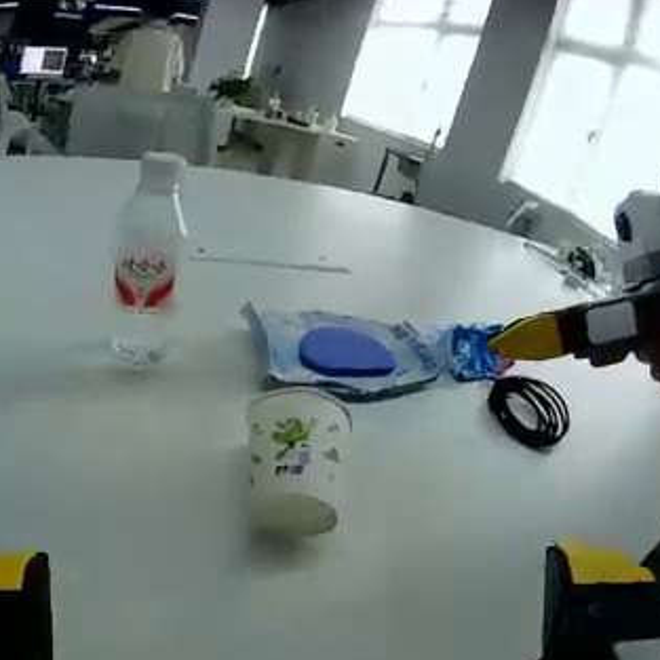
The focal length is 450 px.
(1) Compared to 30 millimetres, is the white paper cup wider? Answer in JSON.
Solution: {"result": true}
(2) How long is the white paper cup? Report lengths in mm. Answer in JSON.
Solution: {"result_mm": 96}
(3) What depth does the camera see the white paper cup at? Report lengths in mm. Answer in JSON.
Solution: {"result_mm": 273}
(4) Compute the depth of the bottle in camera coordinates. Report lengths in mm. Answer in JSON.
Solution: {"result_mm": 297}
